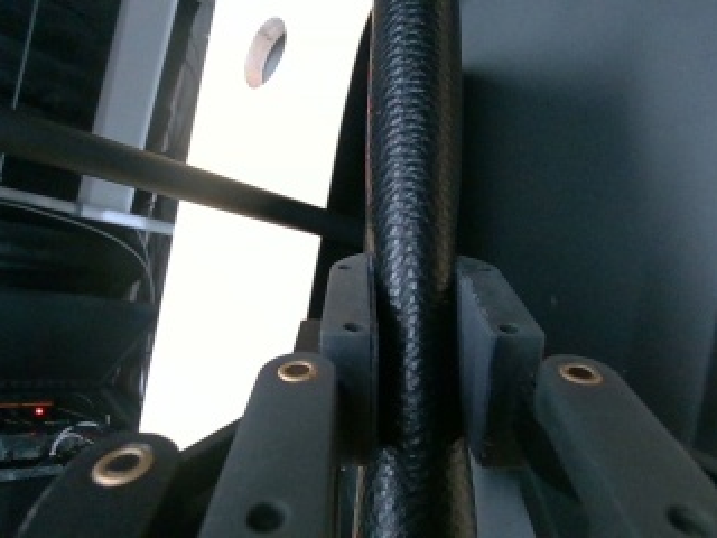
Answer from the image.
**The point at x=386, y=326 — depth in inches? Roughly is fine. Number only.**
4

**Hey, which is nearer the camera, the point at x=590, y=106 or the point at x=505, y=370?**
point at x=505, y=370

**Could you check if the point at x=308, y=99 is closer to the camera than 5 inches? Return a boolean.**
false

